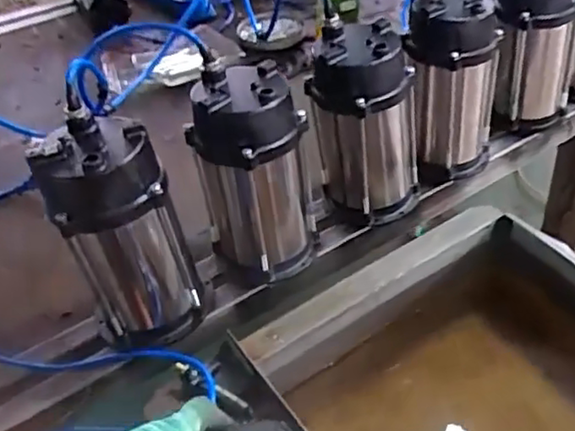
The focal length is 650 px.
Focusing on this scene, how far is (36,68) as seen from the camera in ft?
4.45

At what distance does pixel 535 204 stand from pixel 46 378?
5.401 ft

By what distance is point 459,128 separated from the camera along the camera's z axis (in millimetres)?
910

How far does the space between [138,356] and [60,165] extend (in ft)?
0.84

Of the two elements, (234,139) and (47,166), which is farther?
(234,139)

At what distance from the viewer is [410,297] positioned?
2.849ft

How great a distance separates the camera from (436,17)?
0.83 metres

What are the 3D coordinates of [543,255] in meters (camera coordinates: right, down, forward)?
(0.352, 0.055, 0.860)

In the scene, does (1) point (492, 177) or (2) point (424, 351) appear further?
(1) point (492, 177)

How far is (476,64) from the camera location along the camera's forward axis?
84.5 cm

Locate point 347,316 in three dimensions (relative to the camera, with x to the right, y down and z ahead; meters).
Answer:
(0.078, 0.129, 0.823)

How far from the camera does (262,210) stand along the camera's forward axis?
0.79 m

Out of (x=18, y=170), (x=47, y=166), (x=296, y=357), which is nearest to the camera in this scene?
(x=47, y=166)

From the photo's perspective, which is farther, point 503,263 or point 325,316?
point 503,263

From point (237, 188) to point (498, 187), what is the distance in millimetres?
1528

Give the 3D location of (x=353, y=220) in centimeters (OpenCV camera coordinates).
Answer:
(9.5, 0.7, 91.2)

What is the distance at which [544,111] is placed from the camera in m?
1.00

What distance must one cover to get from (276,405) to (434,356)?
30.2 cm

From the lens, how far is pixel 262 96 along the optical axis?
70.6 centimetres

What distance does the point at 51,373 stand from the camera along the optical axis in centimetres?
79.3

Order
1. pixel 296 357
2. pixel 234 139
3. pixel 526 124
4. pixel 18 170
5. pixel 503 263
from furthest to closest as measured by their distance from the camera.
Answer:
pixel 18 170 > pixel 526 124 > pixel 503 263 > pixel 296 357 > pixel 234 139

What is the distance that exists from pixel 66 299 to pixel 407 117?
1.631ft

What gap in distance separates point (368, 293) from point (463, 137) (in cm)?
27.8
